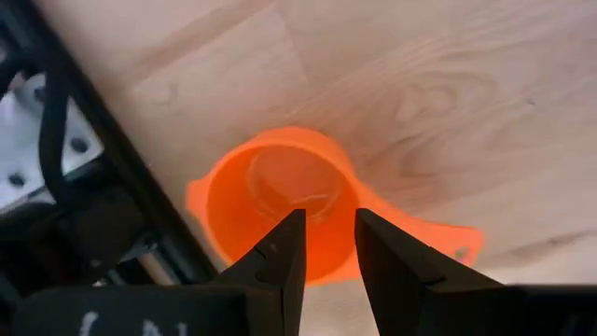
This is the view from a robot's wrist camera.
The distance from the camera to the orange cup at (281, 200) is 0.186 m.
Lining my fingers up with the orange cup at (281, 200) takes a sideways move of 0.023 m left.
